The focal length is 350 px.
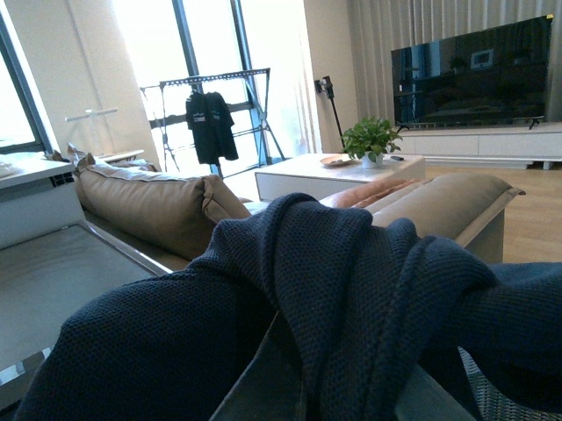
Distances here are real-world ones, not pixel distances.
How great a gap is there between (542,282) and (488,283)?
0.034 ft

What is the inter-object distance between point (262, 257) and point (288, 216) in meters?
0.012

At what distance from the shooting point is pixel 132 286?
0.294 ft

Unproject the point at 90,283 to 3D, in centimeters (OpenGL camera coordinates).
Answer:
(-23.7, -8.5, -43.4)

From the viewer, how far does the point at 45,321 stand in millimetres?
362

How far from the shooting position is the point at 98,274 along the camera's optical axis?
45.6cm

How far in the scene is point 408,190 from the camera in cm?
104.9

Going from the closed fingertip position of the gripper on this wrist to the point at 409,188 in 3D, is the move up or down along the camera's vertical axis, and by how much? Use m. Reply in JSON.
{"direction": "up", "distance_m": 0.104}

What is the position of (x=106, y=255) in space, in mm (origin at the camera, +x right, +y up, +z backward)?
(-257, -59, -515)

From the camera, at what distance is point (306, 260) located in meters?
0.072

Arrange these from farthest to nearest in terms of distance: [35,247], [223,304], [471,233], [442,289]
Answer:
[471,233] > [35,247] > [223,304] > [442,289]

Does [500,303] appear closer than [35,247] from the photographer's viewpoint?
Yes

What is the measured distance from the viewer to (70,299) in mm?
402

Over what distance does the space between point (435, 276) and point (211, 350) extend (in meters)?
0.055

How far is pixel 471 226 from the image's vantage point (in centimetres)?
89.2

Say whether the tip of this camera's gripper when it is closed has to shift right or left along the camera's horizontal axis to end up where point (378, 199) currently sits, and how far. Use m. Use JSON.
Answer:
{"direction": "right", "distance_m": 0.300}

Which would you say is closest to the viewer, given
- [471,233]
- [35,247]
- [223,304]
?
[223,304]

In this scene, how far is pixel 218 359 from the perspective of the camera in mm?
88

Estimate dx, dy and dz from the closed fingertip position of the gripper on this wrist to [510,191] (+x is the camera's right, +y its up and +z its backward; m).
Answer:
(0.711, 0.094, -0.989)

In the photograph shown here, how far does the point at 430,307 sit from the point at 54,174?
781mm

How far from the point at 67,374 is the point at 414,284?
0.076 meters

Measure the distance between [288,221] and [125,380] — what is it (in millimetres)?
51

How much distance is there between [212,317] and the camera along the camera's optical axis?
86 mm

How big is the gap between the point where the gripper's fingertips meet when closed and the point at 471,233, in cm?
90.3

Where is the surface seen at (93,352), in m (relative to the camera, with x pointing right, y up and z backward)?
(-0.042, -0.030, -0.077)

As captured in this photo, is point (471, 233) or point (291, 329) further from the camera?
point (471, 233)

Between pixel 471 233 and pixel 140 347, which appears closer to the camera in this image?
pixel 140 347
